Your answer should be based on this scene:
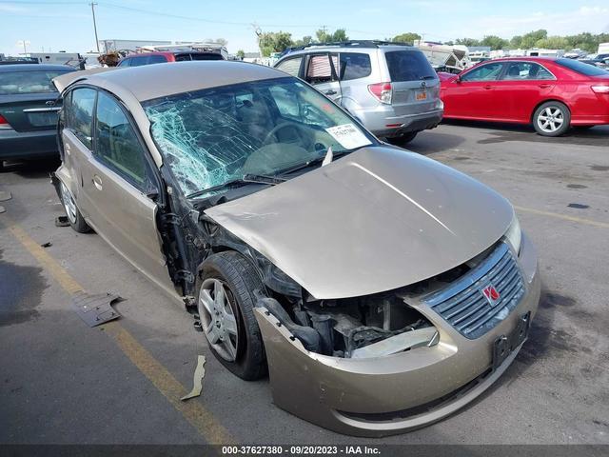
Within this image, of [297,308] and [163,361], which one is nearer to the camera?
[297,308]

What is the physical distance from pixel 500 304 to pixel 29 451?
8.03 feet

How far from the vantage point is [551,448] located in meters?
2.22

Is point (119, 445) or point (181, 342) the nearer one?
point (119, 445)

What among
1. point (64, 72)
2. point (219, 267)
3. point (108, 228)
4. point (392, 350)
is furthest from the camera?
point (64, 72)

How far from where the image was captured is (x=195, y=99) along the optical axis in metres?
3.36

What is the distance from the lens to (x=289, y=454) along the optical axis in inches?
89.0

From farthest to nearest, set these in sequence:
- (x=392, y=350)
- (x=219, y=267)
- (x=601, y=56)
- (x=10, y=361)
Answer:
(x=601, y=56) > (x=10, y=361) > (x=219, y=267) > (x=392, y=350)

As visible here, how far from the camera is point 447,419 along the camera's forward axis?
2.40 m

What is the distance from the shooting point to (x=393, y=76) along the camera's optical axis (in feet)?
25.3

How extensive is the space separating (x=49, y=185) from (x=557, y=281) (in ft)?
22.9

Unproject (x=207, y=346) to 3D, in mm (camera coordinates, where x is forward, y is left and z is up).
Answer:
(3111, 634, -772)

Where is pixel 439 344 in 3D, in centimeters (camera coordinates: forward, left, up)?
(213, -61, -52)

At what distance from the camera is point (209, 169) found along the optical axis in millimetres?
3043

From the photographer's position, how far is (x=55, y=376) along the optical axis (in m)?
2.89

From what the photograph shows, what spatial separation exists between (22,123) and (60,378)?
5.48 meters

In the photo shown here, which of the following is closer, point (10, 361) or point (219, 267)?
point (219, 267)

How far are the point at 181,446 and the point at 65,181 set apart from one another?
3.56 m

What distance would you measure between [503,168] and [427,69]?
92.5 inches

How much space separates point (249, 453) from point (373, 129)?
246 inches

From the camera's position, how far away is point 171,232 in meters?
3.04

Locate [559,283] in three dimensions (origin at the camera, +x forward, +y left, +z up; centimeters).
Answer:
(370, -199, -43)

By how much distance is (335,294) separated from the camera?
2.11 meters
